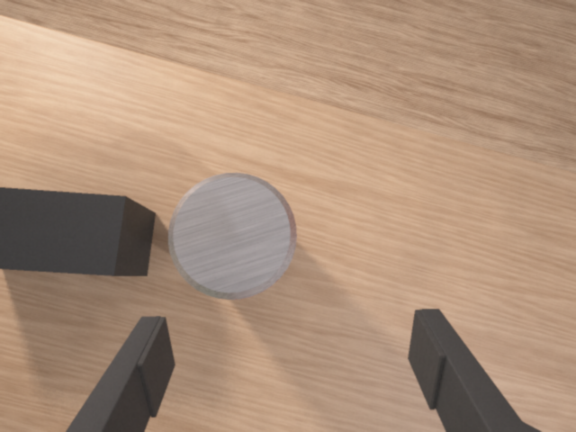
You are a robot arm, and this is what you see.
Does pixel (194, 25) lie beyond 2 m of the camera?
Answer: no
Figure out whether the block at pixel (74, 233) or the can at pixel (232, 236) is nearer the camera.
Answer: I'd say the can.
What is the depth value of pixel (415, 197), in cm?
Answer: I'd say 31.9 cm.
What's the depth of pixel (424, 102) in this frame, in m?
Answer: Estimated at 1.101 m.
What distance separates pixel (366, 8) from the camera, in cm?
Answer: That's 115.2 cm.
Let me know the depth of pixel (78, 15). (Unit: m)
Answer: Close to 1.094 m.
